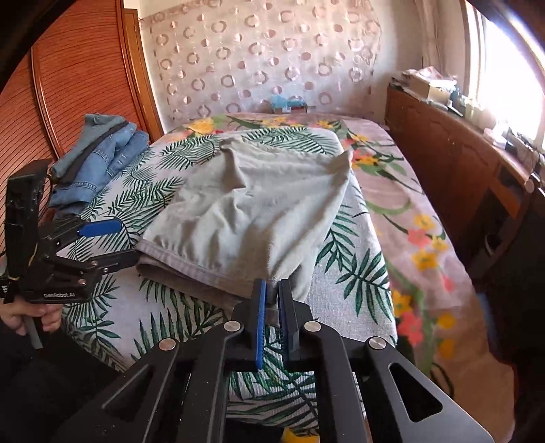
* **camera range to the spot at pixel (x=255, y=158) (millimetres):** 311
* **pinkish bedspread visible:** True
